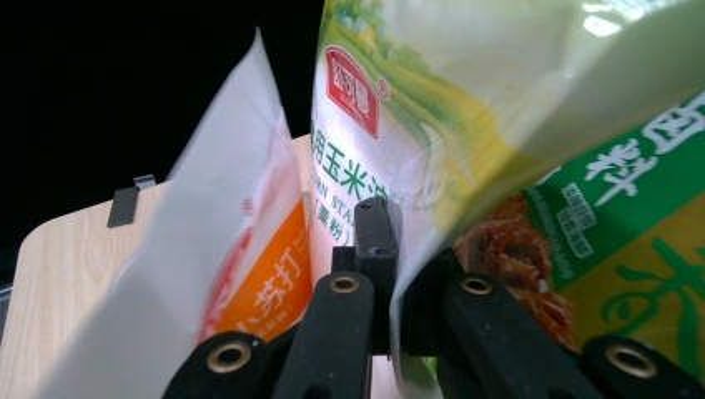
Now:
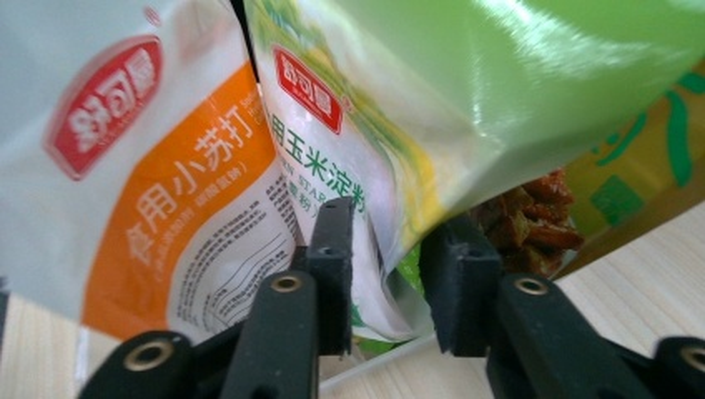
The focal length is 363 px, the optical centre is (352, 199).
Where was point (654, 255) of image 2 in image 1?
hidden
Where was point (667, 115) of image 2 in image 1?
[679, 319]
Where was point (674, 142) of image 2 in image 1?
[686, 349]
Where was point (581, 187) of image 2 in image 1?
hidden
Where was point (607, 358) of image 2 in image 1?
on the gripper
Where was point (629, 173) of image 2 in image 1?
hidden
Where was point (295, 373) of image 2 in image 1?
on the gripper
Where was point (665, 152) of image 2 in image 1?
[678, 355]
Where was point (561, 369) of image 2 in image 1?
on the gripper
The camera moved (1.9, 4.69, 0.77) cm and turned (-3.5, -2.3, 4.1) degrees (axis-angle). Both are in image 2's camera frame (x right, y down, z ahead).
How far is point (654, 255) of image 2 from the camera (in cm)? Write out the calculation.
Same point in image 1: hidden, so can't triangulate
Depth ≈ 21.7 cm
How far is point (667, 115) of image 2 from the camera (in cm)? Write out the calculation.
Same point in image 1: (679, 319)
Lens distortion: small
Without the rotation = (679, 319) rotated by (3.5, 2.3, -4.1) degrees = (708, 274)
Parallax in y = 274 - 115 = 159 px
Pixels from centre = 274 - 199 = 75 px
Depth = (focal length × move down - pixels from centre × move ahead) / parallax = (363 × 4.69 - 75 × 0.77) / 159 = (1702.47 - 57.75) / 159 = 1644.72 / 159 = 10.3 cm
